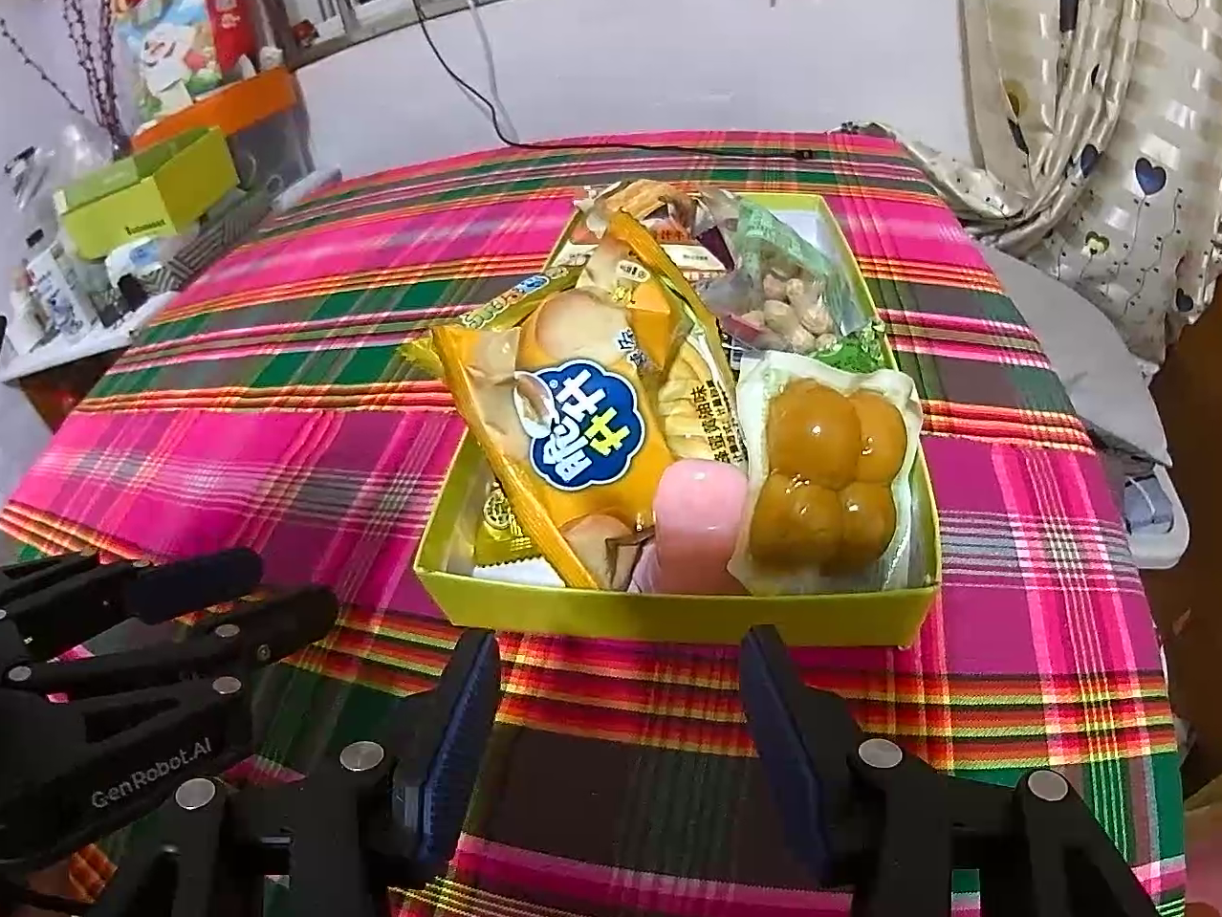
[request] If you kept only the pixel columns with index below width / 2, would the part of the yellow box at <890, 617> still be visible?
[reply] no
[request] Is the yellow box at <890, 617>'s pixel x-coordinate less than half the image width?
[reply] no
